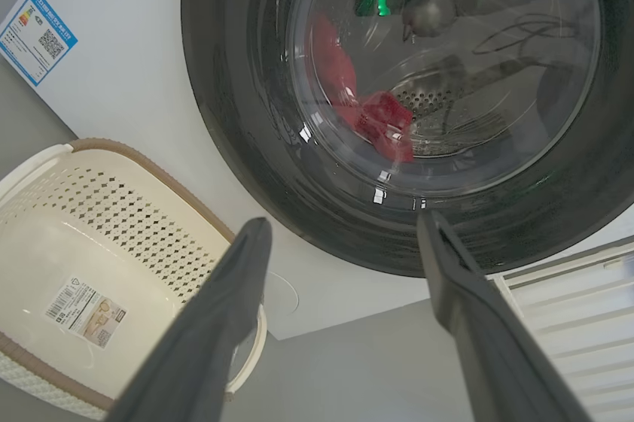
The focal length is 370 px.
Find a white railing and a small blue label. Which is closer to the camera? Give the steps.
White railing: at (581, 299), depth: about 141.3 cm
Small blue label: at (35, 41), depth: about 39.1 cm
Comparison: 39.1 < 141.3
Answer: small blue label
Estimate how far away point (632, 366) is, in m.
1.448
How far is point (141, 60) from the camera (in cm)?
38.4
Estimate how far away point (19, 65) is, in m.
0.407
